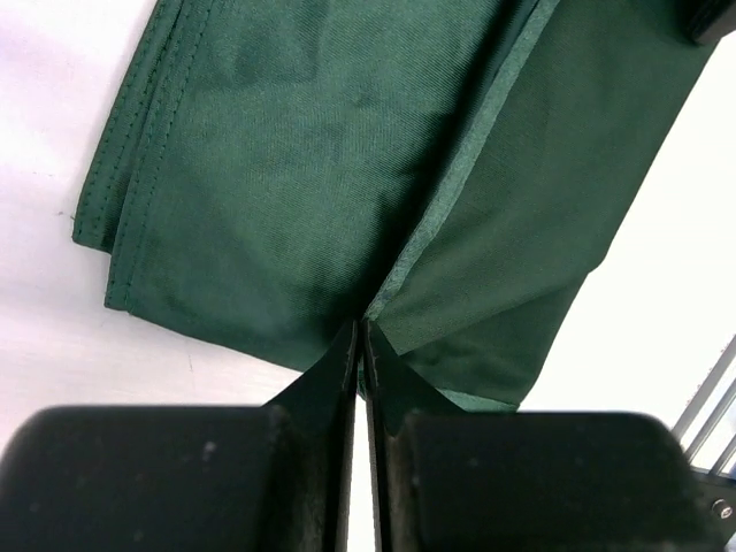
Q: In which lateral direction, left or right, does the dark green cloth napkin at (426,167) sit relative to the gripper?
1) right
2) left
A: 1
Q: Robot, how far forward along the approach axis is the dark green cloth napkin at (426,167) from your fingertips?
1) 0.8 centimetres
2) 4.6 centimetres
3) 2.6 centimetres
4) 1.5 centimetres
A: 2
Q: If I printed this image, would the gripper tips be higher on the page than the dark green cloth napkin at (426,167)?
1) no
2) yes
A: 1
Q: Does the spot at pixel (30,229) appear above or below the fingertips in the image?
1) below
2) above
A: 2
